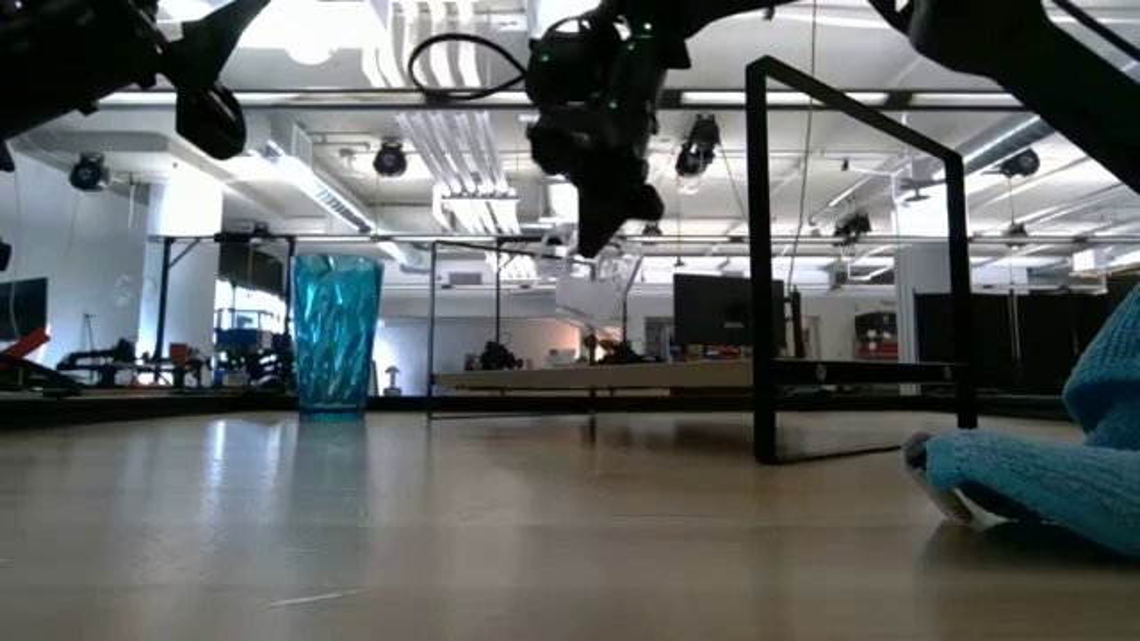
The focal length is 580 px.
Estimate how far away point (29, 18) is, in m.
0.360
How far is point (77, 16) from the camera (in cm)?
35.9
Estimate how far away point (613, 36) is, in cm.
55.3
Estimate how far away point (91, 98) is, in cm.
39.1
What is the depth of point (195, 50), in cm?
39.6
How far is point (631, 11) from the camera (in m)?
0.528
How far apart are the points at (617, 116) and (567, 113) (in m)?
0.076
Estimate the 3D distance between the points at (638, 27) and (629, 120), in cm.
10.0
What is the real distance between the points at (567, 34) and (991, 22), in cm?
35.1
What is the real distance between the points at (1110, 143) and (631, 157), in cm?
34.3
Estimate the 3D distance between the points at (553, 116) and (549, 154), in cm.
9.3
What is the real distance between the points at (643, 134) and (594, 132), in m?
0.097
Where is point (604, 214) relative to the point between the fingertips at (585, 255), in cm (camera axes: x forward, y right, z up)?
-1.6, 1.7, 3.4
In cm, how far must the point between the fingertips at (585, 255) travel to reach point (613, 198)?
5.8
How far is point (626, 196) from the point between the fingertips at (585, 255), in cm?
6.7
